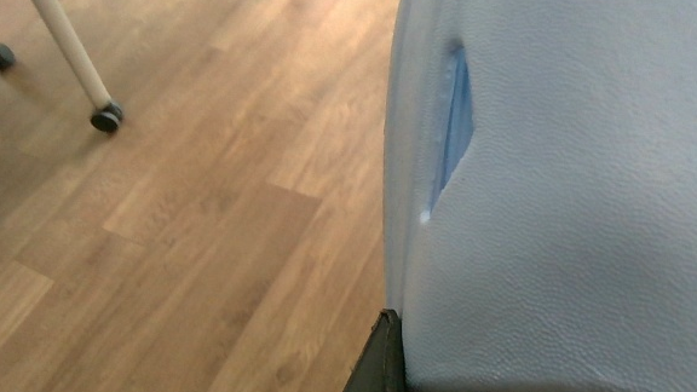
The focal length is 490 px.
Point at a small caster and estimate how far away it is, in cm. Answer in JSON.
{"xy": [105, 119], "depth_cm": 87.5}
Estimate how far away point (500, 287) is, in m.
0.064
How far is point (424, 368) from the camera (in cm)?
7.5
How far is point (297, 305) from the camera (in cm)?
64.4
